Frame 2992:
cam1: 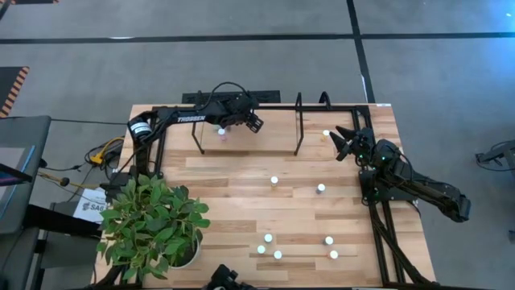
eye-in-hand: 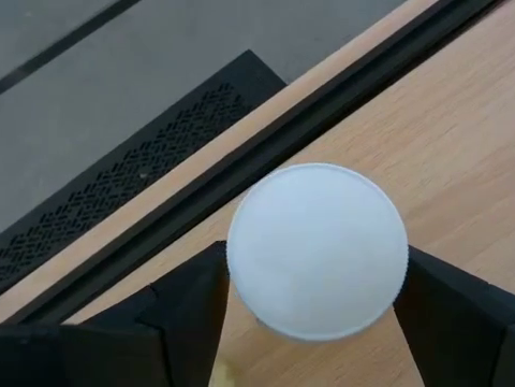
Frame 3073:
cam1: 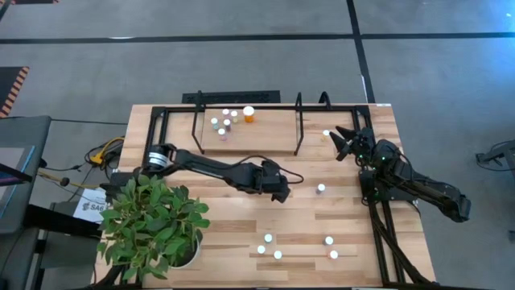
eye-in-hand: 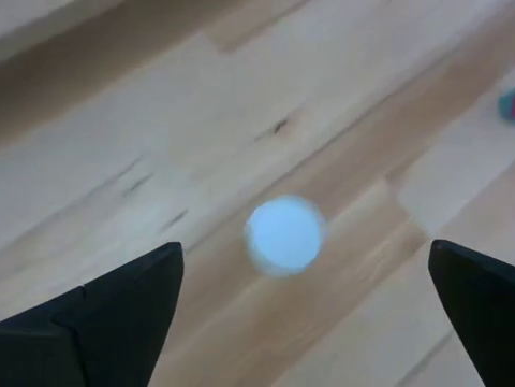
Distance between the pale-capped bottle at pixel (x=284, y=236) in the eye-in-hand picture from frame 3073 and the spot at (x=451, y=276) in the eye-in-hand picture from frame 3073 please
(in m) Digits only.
0.053
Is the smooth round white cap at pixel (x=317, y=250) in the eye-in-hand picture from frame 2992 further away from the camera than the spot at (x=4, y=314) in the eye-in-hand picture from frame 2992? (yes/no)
No.
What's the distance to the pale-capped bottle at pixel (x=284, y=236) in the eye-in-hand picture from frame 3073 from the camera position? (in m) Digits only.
0.122
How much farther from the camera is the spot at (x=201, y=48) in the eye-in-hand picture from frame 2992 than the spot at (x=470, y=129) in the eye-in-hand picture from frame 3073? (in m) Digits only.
1.152
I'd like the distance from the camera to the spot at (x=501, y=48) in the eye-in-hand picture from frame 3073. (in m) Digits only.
0.222
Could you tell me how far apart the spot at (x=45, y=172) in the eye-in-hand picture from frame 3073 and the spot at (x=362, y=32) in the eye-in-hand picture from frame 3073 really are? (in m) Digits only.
0.196
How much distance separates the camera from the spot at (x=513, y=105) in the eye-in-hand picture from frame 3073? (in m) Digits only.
0.205
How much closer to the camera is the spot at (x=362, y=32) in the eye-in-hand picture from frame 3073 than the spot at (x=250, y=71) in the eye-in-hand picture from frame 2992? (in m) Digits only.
0.361
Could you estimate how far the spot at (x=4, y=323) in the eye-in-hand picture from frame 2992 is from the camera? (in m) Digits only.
0.197
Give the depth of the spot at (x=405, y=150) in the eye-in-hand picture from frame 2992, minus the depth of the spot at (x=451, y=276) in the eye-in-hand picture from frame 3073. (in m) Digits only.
0.069
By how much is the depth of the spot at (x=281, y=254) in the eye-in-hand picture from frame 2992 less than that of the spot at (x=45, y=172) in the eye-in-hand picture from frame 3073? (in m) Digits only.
0.097
